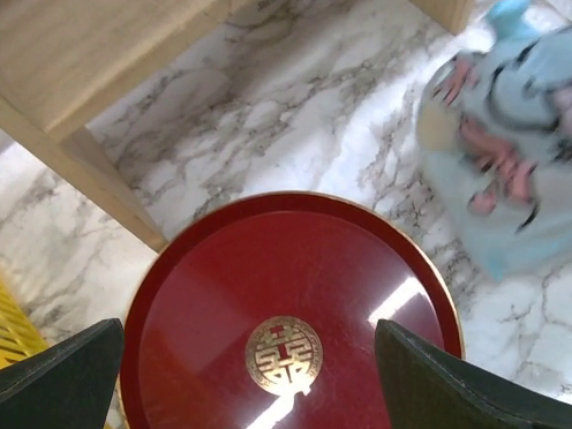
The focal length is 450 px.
How far must the fingertips go to be at the light-blue plastic bag at <525, 121>?
~0.264 metres
What's the along-axis gap between the gripper tips and the red plate at <256, 409>?
~0.084 metres
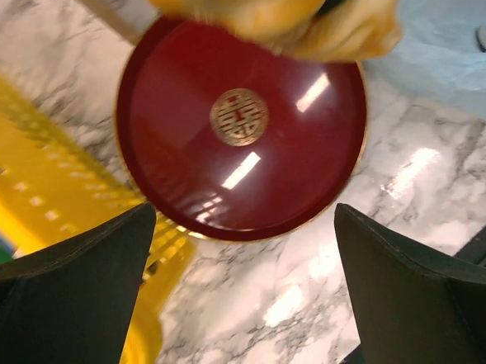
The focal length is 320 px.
How far must the fingertips go to be at the light-blue plastic bag at <437, 62>?
~0.206 metres
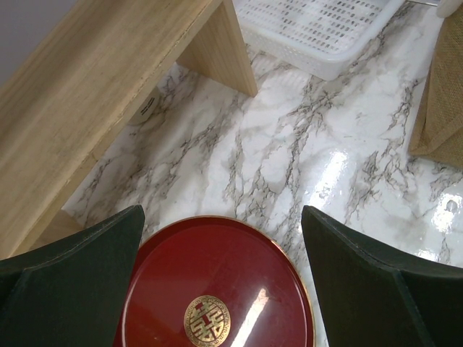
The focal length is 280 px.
How far must the fingertips go to be at the red plate at <213, 285>?
~0.310 metres
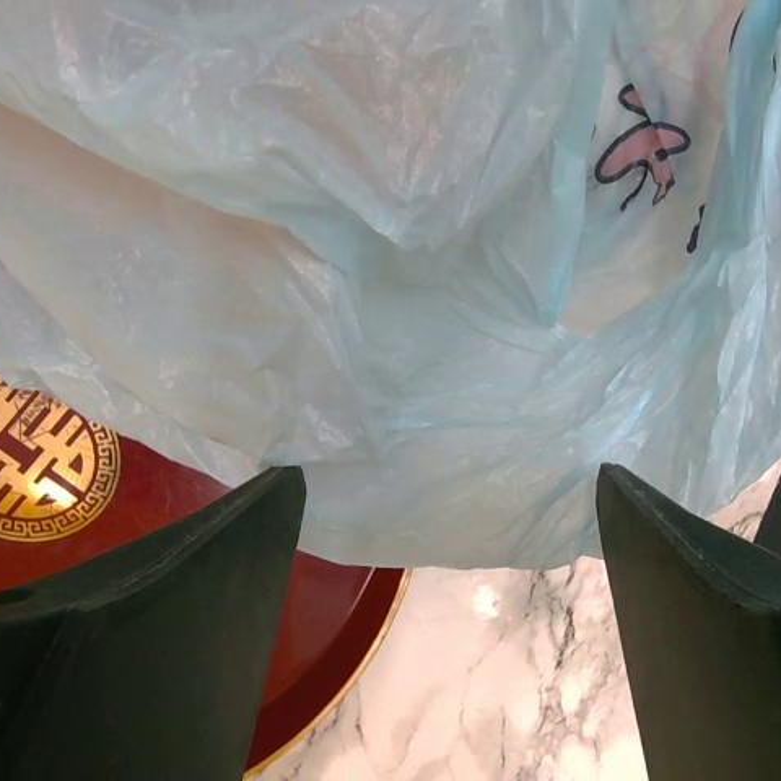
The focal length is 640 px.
How far must the fingertips go to be at the red plate at <49, 488>?
~0.183 metres
